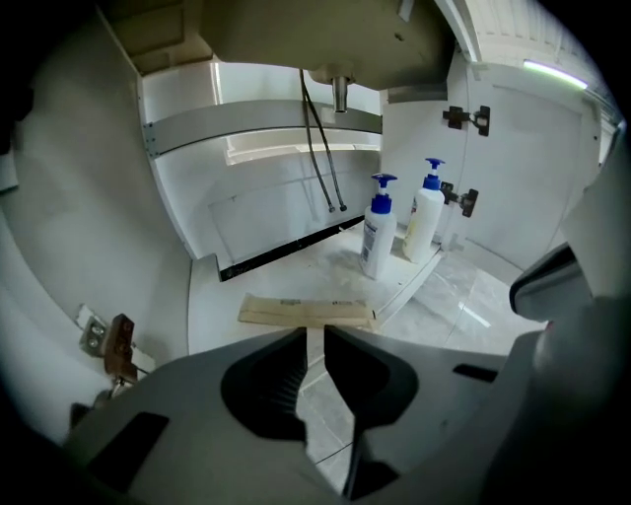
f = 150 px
Straight-line distance, the spot at column 318, row 271 to the white cabinet floor at column 285, row 272: 65 millimetres.
Measured from the camera, the flat tan packet at column 305, row 312 is 208 millimetres away.
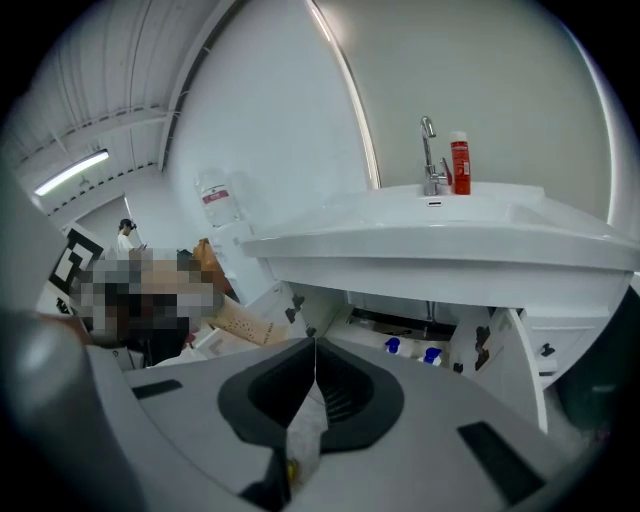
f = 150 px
Straight-line distance, the faucet at column 431, row 180 to the spot at column 448, row 235: 445 millimetres.
Measured from the camera, the faucet at column 431, row 180 is 424 millimetres away.
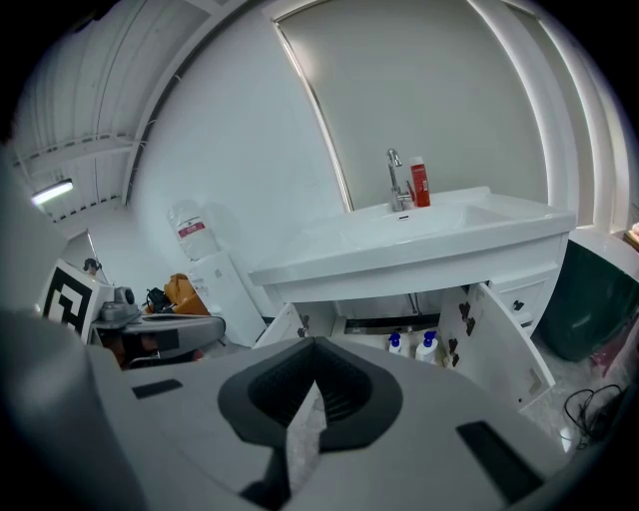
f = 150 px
Straight-line distance, the spot at column 274, row 188 to the tap at column 399, row 201: 682 millimetres.
Measured from the camera, the spot at column 369, row 255 is 290 millimetres away.
